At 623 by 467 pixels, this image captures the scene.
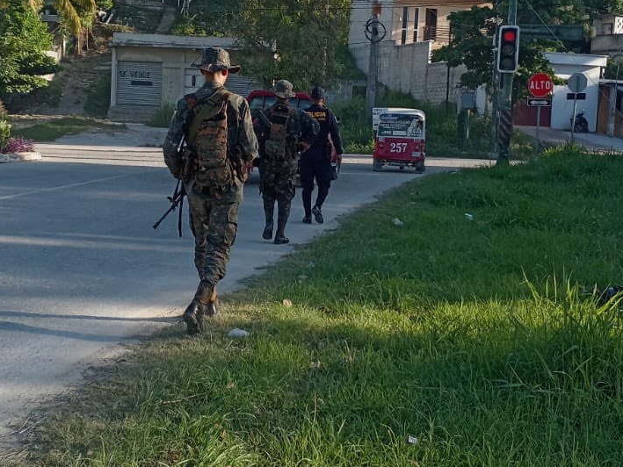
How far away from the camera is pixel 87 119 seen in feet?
134

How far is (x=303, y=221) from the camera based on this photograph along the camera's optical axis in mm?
12430

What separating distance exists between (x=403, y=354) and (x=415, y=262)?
322 centimetres

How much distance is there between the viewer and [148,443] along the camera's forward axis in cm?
384

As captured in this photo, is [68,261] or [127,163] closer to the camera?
[68,261]

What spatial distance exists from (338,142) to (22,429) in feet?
26.9

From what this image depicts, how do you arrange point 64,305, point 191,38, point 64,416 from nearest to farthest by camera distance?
point 64,416, point 64,305, point 191,38

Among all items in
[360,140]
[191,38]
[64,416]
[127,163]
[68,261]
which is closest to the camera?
[64,416]

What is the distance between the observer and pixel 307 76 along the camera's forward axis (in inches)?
1401

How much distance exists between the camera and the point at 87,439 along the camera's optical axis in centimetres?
395

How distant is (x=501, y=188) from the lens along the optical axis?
1579cm

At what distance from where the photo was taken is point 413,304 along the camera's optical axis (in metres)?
6.73

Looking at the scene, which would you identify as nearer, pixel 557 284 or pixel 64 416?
pixel 64 416

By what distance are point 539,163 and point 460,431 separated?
1588cm

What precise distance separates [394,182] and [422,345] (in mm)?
14843

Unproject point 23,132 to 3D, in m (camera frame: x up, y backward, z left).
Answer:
(3.87, -33.60, 11.10)

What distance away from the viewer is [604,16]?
55996 mm

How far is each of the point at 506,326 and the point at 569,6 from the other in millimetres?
34165

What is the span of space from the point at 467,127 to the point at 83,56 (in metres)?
23.2

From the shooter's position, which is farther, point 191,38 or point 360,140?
point 191,38

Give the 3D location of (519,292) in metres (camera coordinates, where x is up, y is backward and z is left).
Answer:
(-0.46, -6.95, -1.61)

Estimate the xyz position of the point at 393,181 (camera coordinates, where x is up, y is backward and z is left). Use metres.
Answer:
(1.20, -20.34, -1.86)

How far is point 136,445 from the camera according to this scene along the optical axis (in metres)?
3.81
